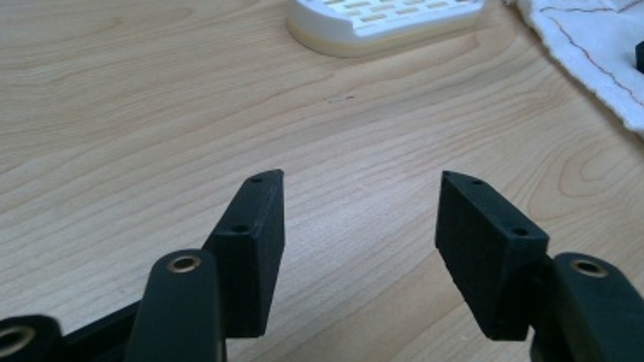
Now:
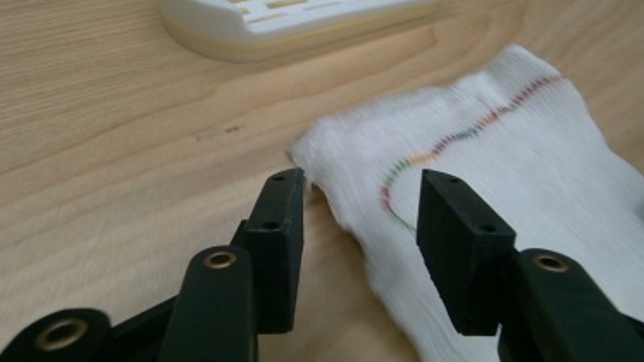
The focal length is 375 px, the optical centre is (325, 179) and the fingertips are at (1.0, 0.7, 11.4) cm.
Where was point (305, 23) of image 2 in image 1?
[390, 30]
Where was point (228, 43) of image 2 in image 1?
[340, 44]
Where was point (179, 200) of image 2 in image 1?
[327, 135]
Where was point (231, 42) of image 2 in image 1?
[343, 42]
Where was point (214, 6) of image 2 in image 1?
[334, 17]
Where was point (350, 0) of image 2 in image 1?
[416, 15]
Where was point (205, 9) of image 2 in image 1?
[329, 20]
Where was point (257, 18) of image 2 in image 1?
[358, 27]
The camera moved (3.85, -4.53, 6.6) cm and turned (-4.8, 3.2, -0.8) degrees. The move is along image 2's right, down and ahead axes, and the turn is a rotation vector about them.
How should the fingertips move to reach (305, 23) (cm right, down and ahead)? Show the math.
Match in image 1: (390, 30)
Lens distortion: small
Without the rotation = (390, 30) rotated by (4.8, -3.2, 0.8) degrees = (373, -5)
Parallax in x = 373 - 305 = 68 px
Pixels from centre = 373 - 325 = 48 px
Depth = (focal length * move right - pixels from centre * move ahead) / parallax = (375 * 3.85 - 48 * 6.6) / 68 = (1443.75 - 316.8) / 68 = 1126.95 / 68 = 16.6 cm
Right of the camera = (x - centre x) * depth / focal length = (305 - 325) * 16.6 / 375 = -0.9 cm
Down from the camera = (y - centre y) * depth / focal length = (23 - 179) * 16.6 / 375 = -6.9 cm
Offset = (right, down, depth) - fingertips = (-0.9, -6.9, 16.6) - (1.0, 0.7, 11.4) = (-1.9, -7.6, 5.2) cm
Would closing now pinch that exact spot? no
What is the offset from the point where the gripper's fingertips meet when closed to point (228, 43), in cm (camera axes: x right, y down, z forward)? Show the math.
Match in image 1: (340, 44)
Lens distortion: small
Without the rotation = (340, 44) rotated by (4.8, -3.2, 0.8) degrees = (321, 8)
Parallax in x = 321 - 228 = 93 px
Pixels from centre = 321 - 325 = -4 px
Depth = (focal length * move right - pixels from centre * move ahead) / parallax = (375 * 3.85 - (-4) * 6.6) / 93 = (1443.75 - (-26.4)) / 93 = 1470.15 / 93 = 15.8 cm
Right of the camera = (x - centre x) * depth / focal length = (228 - 325) * 15.8 / 375 = -4.1 cm
Down from the camera = (y - centre y) * depth / focal length = (43 - 179) * 15.8 / 375 = -5.7 cm
Offset = (right, down, depth) - fingertips = (-4.1, -5.7, 15.8) - (1.0, 0.7, 11.4) = (-5.1, -6.4, 4.4) cm
Would closing now pinch that exact spot? no
